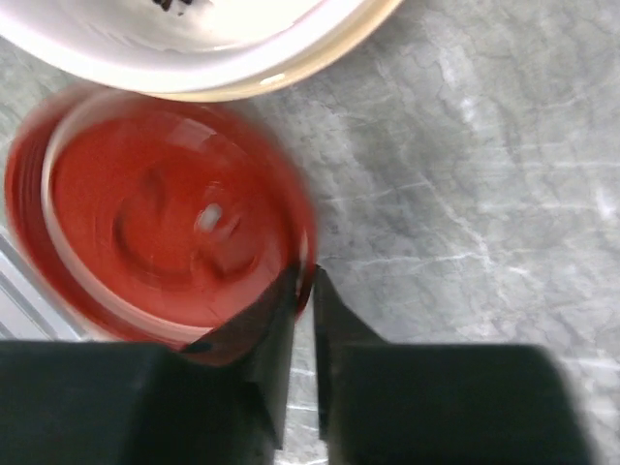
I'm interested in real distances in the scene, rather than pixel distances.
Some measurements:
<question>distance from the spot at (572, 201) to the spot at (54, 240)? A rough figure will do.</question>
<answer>about 20 cm</answer>
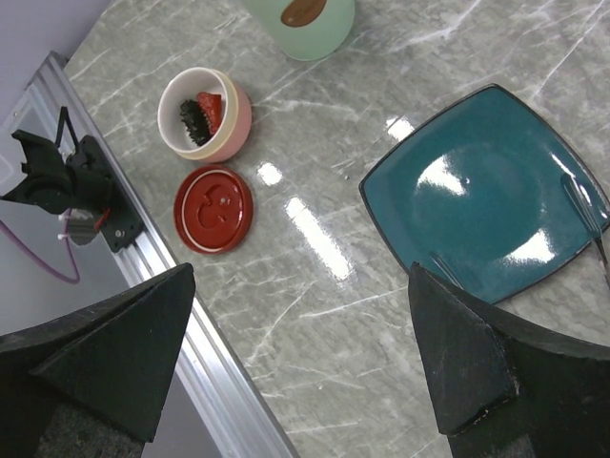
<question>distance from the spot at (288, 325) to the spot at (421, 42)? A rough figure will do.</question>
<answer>about 36 cm</answer>
